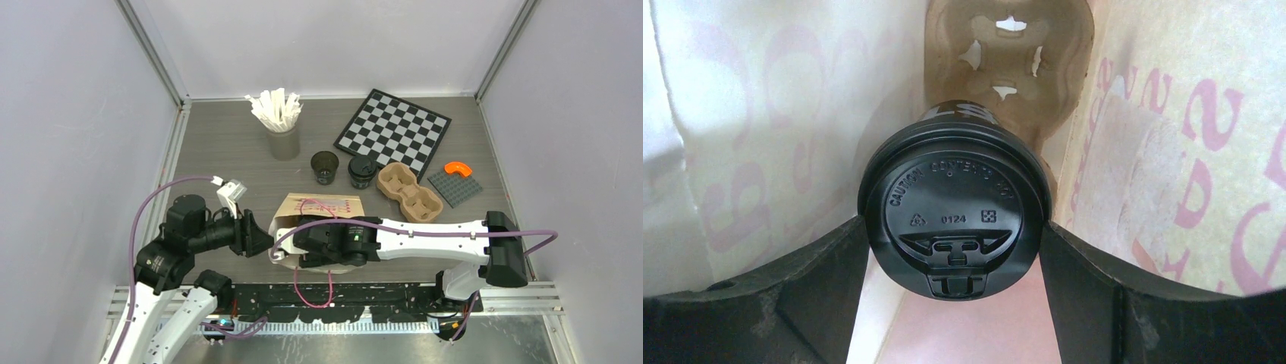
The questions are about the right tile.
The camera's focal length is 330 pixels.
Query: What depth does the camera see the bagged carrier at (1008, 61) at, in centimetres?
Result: Roughly 20.8 centimetres
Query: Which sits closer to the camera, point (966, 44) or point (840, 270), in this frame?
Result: Point (840, 270)
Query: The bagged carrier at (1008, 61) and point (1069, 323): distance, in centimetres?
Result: Roughly 16.0 centimetres
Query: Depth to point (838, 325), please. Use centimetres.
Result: Roughly 10.8 centimetres
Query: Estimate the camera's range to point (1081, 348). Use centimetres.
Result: Roughly 9.6 centimetres
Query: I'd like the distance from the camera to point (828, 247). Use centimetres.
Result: Roughly 10.4 centimetres
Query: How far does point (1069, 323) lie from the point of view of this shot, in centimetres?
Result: Roughly 10.5 centimetres
